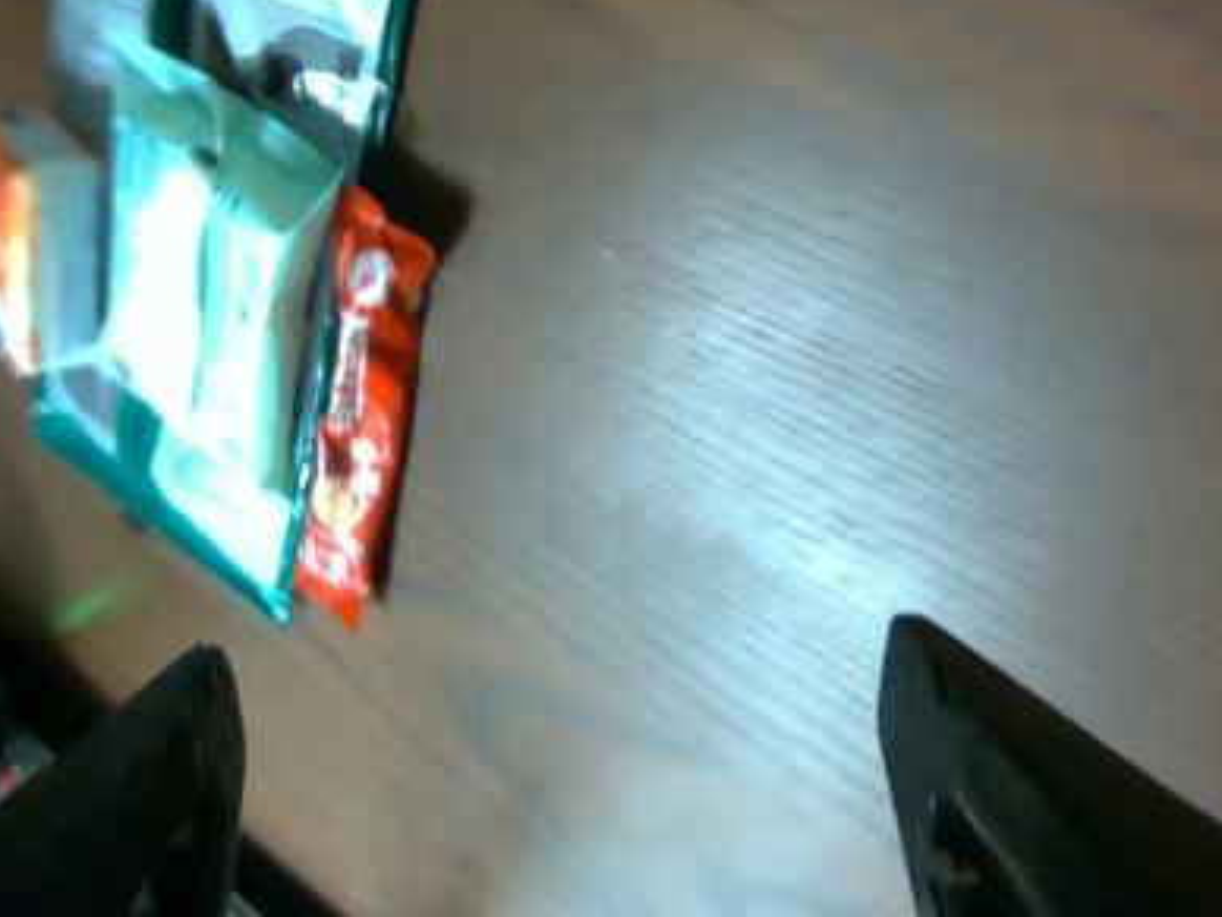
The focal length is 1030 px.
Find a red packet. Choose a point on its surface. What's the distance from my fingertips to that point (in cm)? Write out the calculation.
Where the fingertips would meet: pixel (533, 721), depth ≈ 9.5 cm
Red packet: pixel (379, 253), depth ≈ 27.2 cm
Forward = object depth - fingertip depth = 27.2 - 9.5 = 17.7 cm
Right of the fingertips ≈ -4.1 cm
Down from the fingertips ≈ -5.9 cm
Total distance = sqrt(forward^2 + right^2 + down^2) = sqrt(17.7^2 + (-4.1)^2 + (-5.9)^2) = 19.1 cm
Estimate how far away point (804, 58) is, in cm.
21.2
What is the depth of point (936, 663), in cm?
8.4
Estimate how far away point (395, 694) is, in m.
0.359
